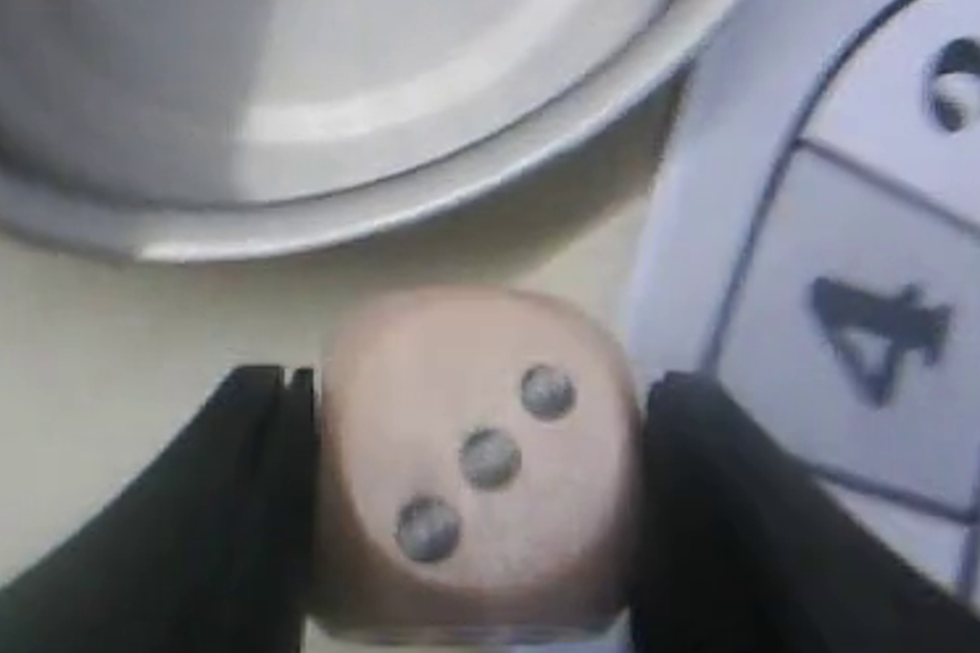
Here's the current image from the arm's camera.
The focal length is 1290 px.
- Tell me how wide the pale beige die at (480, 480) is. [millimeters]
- 27 mm
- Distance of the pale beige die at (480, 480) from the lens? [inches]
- 4 in
